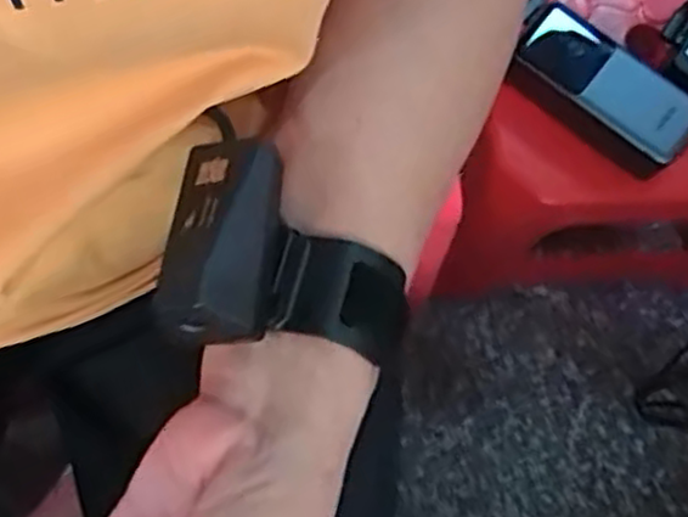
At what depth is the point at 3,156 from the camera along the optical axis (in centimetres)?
30.0

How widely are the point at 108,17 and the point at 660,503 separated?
87.7 centimetres

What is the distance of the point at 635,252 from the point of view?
0.980m

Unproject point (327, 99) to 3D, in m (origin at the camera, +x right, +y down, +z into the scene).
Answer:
(-0.007, -0.063, 0.325)

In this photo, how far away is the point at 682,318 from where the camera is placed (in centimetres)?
98.9

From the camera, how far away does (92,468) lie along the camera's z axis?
1.508 feet

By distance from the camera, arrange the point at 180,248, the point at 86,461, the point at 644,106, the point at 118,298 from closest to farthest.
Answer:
the point at 180,248
the point at 118,298
the point at 86,461
the point at 644,106

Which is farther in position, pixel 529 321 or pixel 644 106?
pixel 529 321

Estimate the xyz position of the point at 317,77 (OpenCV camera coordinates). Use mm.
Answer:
(-11, -73, 331)

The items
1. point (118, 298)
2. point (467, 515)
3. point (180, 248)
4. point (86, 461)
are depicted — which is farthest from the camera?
point (467, 515)

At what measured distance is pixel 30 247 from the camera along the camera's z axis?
0.334m

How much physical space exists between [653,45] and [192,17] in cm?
52.4

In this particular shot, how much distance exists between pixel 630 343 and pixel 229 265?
0.800 metres

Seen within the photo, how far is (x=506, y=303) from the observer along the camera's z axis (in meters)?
0.963

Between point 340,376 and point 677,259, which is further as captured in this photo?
point 677,259

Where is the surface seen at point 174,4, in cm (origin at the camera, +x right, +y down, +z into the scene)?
(-5.3, -7.9, 25.5)

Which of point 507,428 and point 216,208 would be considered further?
point 507,428

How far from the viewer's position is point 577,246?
988mm

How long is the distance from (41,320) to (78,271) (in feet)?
0.114

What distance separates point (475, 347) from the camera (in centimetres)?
97.3

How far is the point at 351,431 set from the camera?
298 mm

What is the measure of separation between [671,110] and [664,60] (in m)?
0.072

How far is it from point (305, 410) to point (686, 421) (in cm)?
79.1
